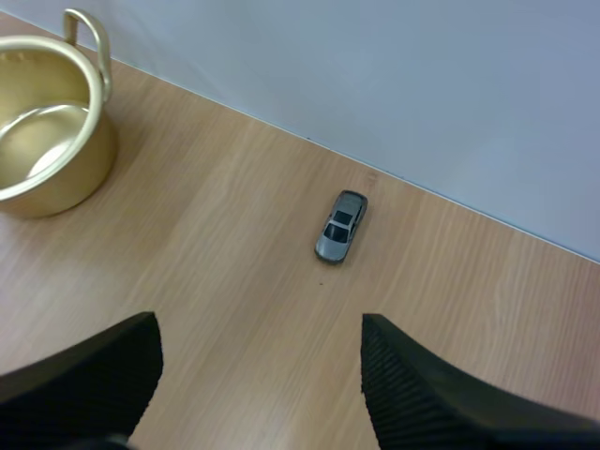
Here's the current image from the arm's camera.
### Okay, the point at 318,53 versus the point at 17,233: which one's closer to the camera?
point at 318,53

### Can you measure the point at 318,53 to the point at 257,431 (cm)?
27.4

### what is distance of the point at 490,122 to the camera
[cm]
23.1

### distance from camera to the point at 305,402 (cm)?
27.0

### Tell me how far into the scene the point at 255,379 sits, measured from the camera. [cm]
27.8

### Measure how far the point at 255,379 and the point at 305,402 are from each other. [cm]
4.1

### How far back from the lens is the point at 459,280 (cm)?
30.0

